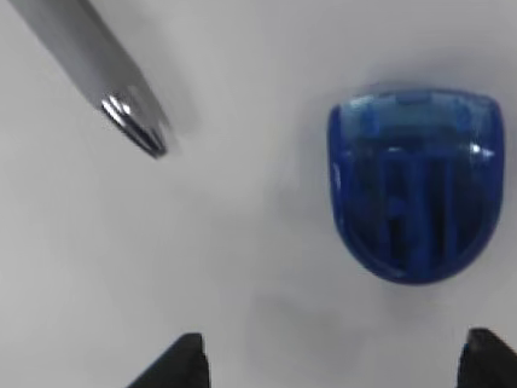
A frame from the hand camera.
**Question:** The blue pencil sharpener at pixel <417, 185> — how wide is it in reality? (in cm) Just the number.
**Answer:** 3.7

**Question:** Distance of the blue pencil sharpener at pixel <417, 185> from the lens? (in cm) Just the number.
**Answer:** 12.5

